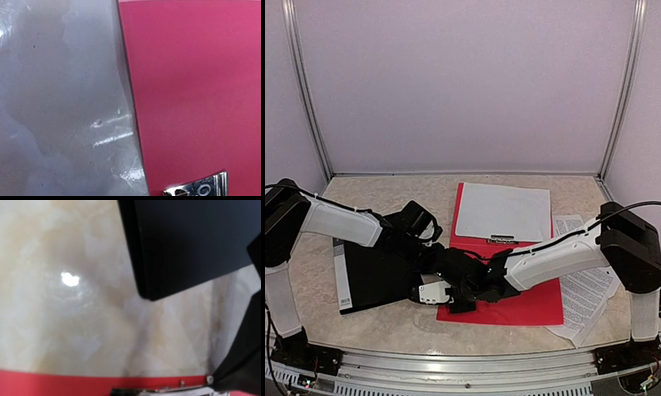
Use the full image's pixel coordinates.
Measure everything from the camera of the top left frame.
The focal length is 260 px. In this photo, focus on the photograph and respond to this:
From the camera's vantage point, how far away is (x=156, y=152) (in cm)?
8.8

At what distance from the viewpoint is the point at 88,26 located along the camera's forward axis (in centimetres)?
7.4

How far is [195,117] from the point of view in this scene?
94mm

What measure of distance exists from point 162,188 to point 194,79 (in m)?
0.042

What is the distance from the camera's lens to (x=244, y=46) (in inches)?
3.96

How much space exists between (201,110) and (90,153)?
44 millimetres

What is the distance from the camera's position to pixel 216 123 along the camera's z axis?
9.9 cm

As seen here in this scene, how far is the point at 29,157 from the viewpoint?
7.2 centimetres

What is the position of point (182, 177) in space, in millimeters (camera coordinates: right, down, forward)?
(20, 31, 95)

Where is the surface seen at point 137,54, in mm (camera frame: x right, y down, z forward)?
(2, -14, 81)

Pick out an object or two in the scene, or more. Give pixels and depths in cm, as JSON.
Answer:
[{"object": "chrome clip", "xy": [199, 190], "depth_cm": 9.8}, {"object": "red cover", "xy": [248, 87], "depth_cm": 10.5}]

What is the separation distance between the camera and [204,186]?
0.324ft

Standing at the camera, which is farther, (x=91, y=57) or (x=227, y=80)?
(x=227, y=80)

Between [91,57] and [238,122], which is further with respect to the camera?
[238,122]

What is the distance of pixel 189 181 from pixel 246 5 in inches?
3.09

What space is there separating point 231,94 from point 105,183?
0.201 feet

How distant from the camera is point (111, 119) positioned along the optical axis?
81mm
